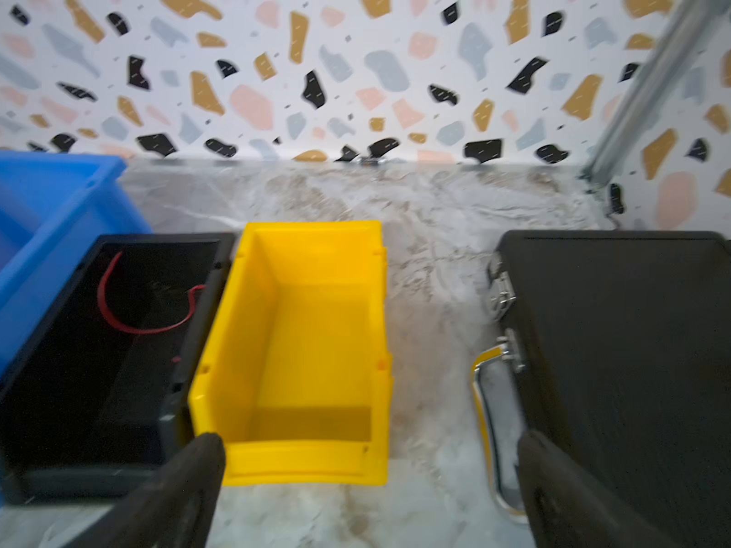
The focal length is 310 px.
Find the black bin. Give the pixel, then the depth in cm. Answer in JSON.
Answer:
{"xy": [85, 268], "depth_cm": 24.9}

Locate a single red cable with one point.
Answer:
(112, 318)

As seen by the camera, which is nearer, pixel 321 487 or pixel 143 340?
pixel 321 487

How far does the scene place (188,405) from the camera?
7.48 inches

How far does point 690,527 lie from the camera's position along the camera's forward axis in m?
0.156

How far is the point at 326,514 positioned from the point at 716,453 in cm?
24.2

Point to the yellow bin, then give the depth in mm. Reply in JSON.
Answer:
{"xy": [309, 228], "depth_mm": 267}

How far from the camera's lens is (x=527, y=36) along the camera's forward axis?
338 mm

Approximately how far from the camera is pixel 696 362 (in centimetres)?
20.5

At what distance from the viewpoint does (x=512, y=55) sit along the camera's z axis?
35.2cm

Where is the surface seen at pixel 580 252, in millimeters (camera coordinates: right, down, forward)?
(186, -17, 262)

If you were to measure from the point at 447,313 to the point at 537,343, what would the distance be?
94 millimetres

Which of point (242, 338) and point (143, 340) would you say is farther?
point (143, 340)

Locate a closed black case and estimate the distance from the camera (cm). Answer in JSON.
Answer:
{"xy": [651, 331], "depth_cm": 21.8}

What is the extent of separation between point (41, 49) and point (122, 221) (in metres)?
0.310

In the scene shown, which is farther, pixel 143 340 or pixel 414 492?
pixel 143 340

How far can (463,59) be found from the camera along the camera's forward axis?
1.174 feet

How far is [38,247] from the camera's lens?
0.716 feet

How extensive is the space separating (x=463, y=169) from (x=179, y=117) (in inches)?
16.43

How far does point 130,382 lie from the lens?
0.271 m

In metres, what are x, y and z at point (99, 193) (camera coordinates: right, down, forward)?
(-0.223, -0.063, 0.261)
